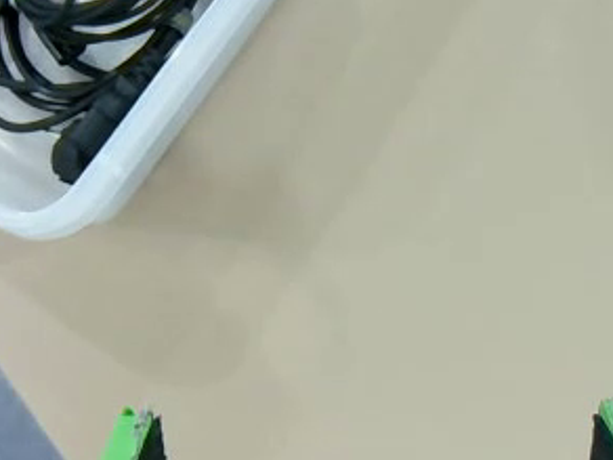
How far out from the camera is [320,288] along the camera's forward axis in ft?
1.408

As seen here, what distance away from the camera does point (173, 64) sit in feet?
1.097

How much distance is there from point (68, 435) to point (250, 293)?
0.138 metres

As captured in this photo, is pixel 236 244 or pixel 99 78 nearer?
pixel 99 78

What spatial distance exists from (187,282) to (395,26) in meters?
0.196

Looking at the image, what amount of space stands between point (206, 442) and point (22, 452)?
1.033 metres

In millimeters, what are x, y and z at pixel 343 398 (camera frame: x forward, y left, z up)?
(421, -20, -94)

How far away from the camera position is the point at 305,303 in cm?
42.8

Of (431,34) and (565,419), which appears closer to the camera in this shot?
(565,419)

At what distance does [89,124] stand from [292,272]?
0.458ft

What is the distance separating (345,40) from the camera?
17.59 inches

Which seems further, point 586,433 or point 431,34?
point 431,34

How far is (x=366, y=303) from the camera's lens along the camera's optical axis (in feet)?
1.402

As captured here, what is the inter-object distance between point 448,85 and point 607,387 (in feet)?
0.670

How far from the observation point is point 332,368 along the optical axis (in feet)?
1.389

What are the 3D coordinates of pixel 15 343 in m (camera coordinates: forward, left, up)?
(0.429, 0.174, -0.067)

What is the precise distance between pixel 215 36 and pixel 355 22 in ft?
0.443

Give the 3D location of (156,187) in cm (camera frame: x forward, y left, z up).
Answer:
(43.8, 8.8, 2.4)

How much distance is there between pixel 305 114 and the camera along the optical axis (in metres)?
0.442

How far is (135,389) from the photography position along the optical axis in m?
0.424

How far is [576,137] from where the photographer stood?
1.434 feet
